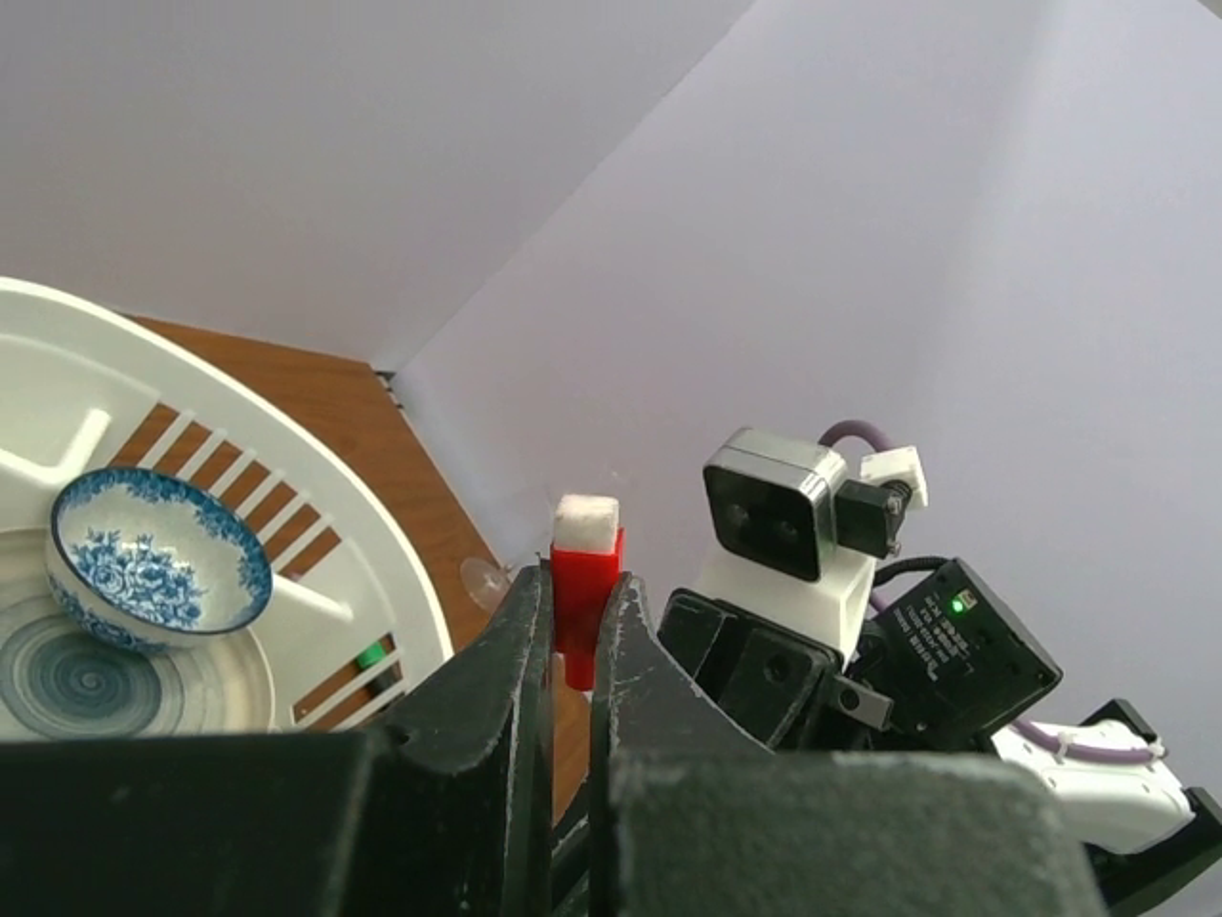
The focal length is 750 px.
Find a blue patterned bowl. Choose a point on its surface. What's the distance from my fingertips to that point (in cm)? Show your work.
Where the fingertips would meet: at (581, 587), depth: about 14.8 cm
Blue patterned bowl: at (155, 564), depth: about 44.5 cm
Forward = object depth - fingertip depth = 44.5 - 14.8 = 29.7 cm
Right of the fingertips: about -27.4 cm
Down from the fingertips: about 3.6 cm
Distance = sqrt(forward^2 + right^2 + down^2) = sqrt(29.7^2 + (-27.4)^2 + 3.6^2) = 40.6 cm
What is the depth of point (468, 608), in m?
0.812
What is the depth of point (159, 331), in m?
0.713
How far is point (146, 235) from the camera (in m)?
0.645
